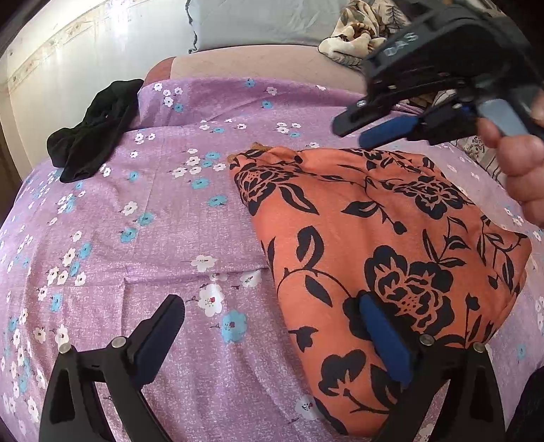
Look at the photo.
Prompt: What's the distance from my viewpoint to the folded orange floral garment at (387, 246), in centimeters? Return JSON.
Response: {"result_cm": 12.1}

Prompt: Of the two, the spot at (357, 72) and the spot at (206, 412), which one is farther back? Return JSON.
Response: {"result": "spot at (357, 72)"}

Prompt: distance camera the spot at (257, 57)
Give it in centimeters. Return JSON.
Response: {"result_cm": 43.2}

